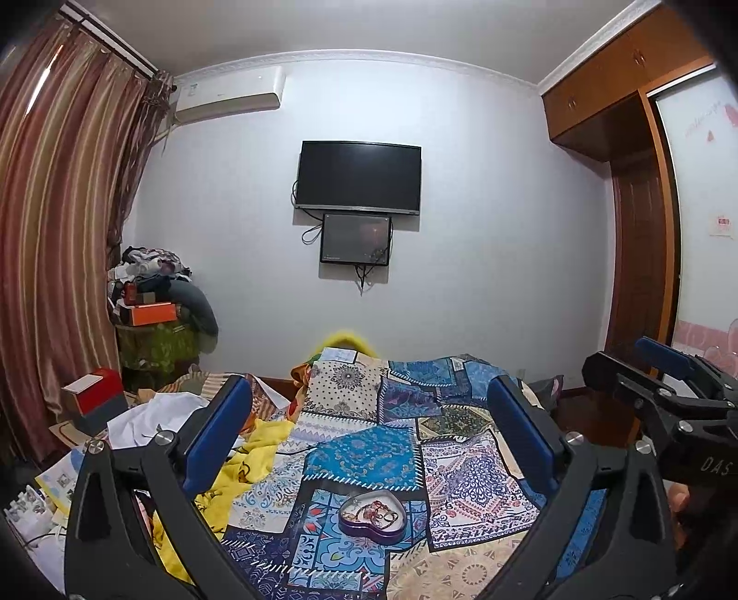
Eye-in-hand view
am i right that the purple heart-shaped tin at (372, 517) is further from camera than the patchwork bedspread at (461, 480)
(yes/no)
no
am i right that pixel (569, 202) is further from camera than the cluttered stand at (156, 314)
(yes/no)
yes
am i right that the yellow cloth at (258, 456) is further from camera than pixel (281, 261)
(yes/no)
no
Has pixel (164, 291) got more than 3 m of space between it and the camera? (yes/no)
no
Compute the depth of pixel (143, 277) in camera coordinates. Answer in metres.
1.260
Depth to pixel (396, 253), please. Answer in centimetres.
168.4
